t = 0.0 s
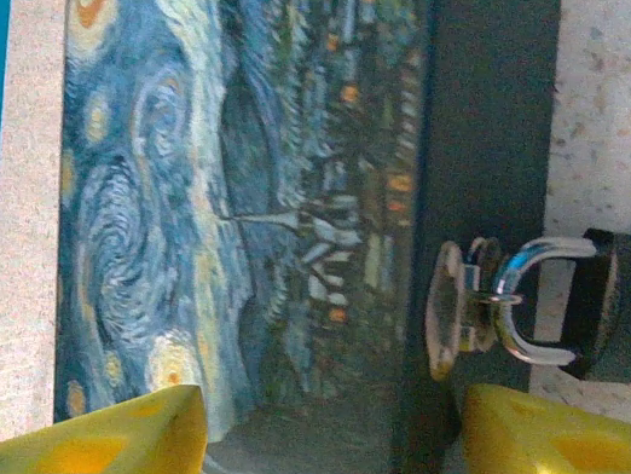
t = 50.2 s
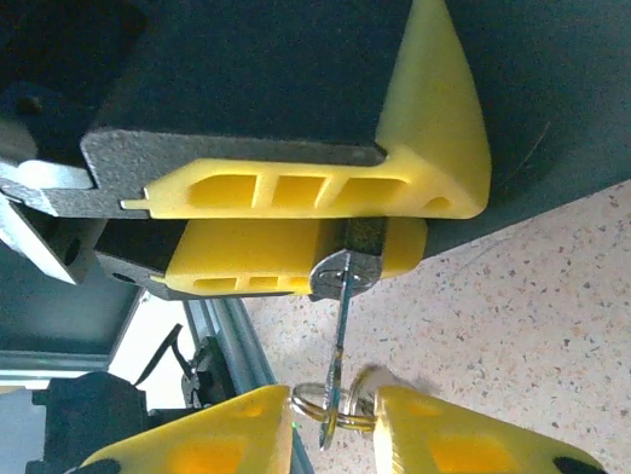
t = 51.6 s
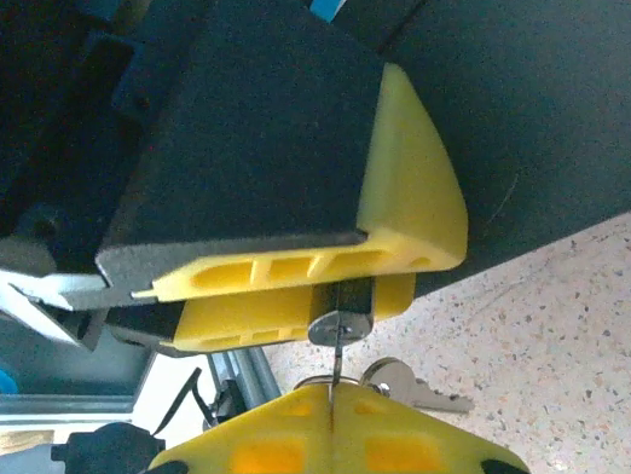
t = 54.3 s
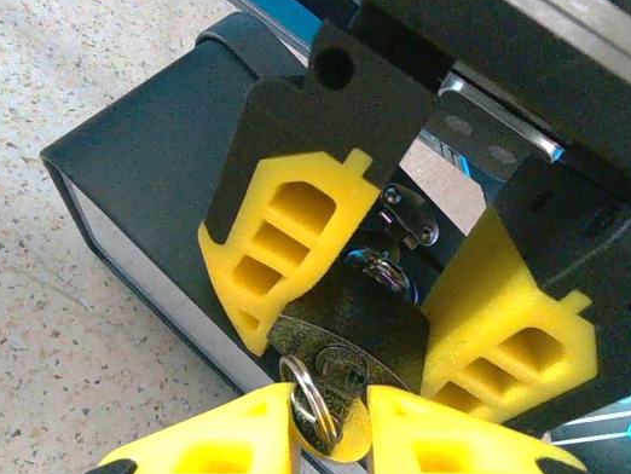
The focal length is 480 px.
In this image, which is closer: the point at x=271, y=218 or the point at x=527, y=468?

point at x=527, y=468

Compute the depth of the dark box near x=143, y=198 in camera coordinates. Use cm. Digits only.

12.6

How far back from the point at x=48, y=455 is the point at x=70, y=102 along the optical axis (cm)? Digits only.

7.1

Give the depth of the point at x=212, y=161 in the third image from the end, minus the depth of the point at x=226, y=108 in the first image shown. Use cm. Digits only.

-3.3

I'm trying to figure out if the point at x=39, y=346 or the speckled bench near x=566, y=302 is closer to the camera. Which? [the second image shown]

speckled bench near x=566, y=302

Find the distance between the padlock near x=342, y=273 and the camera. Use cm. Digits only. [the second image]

10.0

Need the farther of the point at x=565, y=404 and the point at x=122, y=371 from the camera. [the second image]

point at x=122, y=371

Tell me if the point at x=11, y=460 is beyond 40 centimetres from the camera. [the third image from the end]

No.

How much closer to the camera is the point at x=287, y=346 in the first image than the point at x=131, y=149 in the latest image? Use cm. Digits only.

4.4

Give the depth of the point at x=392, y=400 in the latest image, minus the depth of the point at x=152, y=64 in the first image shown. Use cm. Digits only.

-3.2

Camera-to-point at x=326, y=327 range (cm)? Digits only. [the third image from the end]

33.5

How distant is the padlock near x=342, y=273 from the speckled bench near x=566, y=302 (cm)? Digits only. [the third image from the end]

15.3

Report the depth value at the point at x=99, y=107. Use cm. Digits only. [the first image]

13.2

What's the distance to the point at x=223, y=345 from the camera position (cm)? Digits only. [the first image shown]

9.9

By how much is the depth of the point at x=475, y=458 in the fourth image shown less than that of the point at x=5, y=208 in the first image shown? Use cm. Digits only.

34.8

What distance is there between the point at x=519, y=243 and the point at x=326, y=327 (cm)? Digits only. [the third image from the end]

15.1

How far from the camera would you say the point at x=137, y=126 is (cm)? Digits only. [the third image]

8.2

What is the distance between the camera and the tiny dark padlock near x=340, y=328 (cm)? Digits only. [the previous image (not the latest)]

10.6

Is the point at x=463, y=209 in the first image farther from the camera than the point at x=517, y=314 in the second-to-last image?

No.

